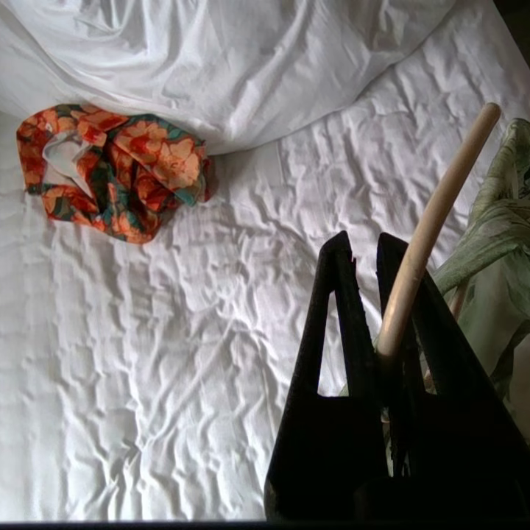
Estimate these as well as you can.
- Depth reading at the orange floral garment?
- 84 cm
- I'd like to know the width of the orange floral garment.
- 22 cm
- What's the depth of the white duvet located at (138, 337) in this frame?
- 83 cm
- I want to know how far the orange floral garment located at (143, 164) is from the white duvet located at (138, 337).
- 31 cm
